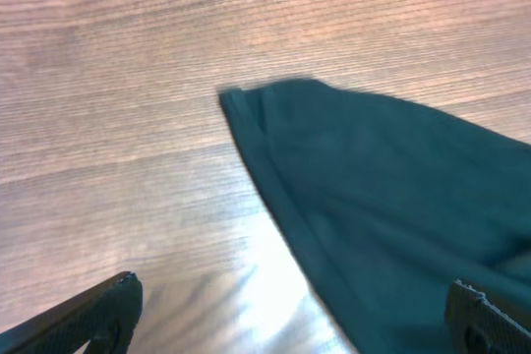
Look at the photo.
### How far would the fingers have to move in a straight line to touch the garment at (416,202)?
6.8 inches

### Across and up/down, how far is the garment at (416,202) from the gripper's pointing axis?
3.6 inches to the right; 2.0 inches down

